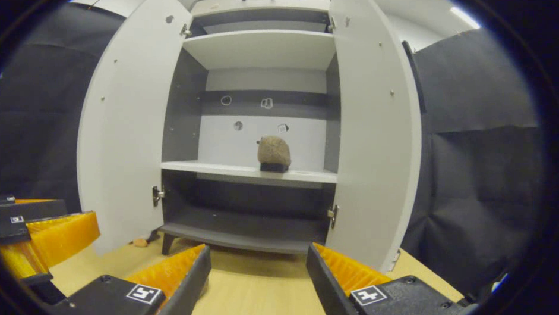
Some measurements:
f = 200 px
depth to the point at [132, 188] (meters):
0.321
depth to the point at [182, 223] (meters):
0.456
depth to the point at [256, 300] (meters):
0.301
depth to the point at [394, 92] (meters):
0.195
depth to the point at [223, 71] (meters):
0.701
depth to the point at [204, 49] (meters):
0.518
